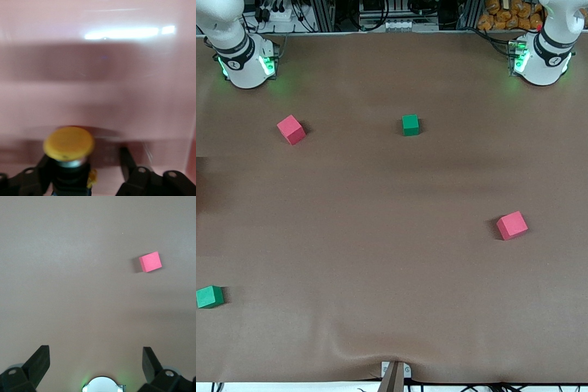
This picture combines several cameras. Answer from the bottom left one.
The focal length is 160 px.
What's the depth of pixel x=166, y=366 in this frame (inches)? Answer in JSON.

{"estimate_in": 27.3}

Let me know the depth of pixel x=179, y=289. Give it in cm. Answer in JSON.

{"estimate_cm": 63.1}

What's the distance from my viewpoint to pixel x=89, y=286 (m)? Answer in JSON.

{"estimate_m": 0.661}

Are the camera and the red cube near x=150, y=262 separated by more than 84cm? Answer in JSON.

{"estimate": false}

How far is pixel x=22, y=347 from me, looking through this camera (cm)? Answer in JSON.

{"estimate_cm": 73.7}

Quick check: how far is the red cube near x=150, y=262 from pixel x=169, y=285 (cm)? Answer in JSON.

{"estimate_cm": 14.6}

